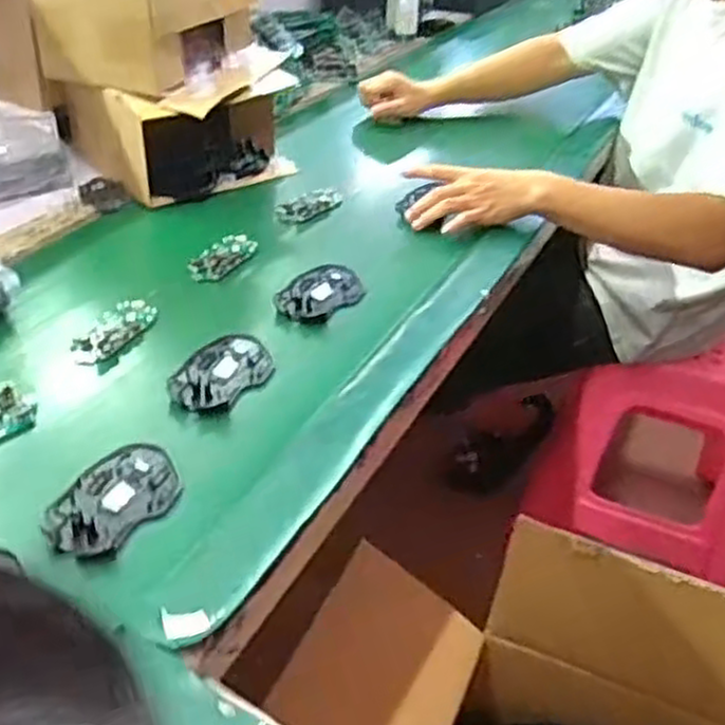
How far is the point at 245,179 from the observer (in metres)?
1.050

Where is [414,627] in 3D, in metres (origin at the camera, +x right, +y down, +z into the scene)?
(0.056, 0.288, 0.880)

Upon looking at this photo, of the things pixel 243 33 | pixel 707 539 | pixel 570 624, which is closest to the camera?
pixel 570 624

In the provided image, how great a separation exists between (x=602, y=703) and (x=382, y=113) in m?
0.876

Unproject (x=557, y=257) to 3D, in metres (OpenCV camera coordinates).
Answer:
(0.331, -0.180, 1.368)

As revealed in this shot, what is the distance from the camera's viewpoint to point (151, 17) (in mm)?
873

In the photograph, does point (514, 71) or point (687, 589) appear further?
point (514, 71)

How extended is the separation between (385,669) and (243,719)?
413mm

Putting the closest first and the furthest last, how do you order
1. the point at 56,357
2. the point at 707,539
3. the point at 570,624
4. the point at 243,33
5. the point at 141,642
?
the point at 141,642 → the point at 56,357 → the point at 570,624 → the point at 243,33 → the point at 707,539

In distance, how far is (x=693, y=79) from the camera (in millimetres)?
1100

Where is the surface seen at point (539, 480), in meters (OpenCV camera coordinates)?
(0.336, 0.224, 1.541)

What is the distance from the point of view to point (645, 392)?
1.345 meters

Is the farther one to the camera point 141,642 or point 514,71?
point 514,71

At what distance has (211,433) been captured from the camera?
0.666m

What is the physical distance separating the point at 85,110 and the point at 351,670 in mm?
773

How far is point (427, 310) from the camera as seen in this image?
2.736 ft

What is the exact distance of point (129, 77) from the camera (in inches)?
36.44

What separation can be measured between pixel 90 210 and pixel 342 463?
20.65 inches

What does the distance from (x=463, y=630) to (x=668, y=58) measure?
846 millimetres

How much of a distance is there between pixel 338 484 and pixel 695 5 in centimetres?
89.8

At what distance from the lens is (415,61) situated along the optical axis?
5.950 ft

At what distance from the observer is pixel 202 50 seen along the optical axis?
1023 mm

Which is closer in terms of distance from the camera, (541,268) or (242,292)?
(242,292)
